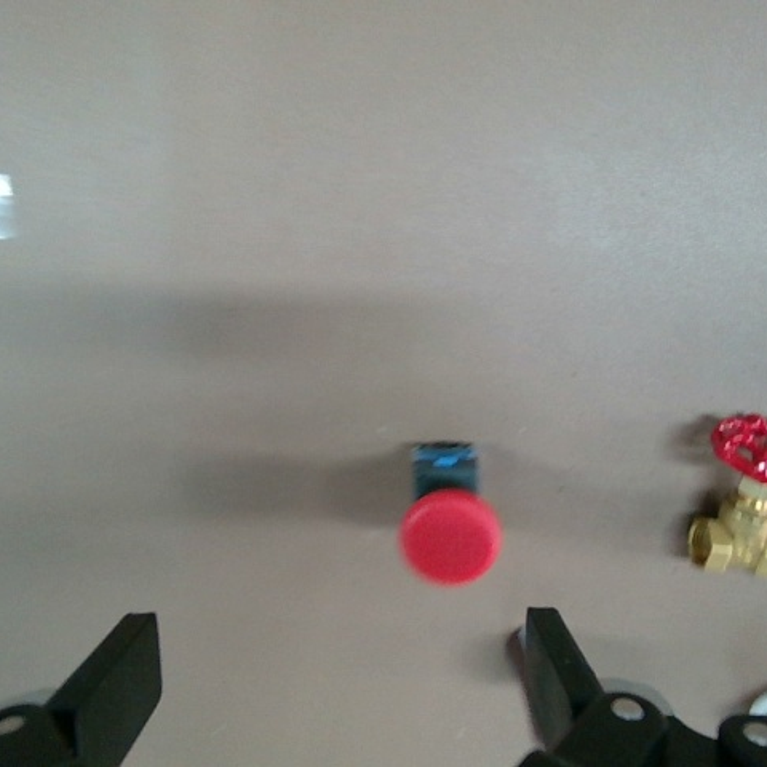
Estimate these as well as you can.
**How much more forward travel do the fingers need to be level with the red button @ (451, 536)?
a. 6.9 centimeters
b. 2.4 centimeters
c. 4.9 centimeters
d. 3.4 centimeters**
a.

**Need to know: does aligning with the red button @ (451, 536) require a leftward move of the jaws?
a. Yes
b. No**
b.

